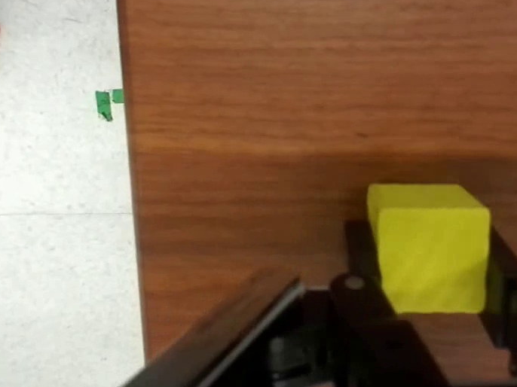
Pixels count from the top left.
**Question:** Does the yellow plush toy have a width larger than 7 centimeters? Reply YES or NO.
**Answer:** NO.

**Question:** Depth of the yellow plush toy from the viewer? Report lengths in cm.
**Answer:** 14.3

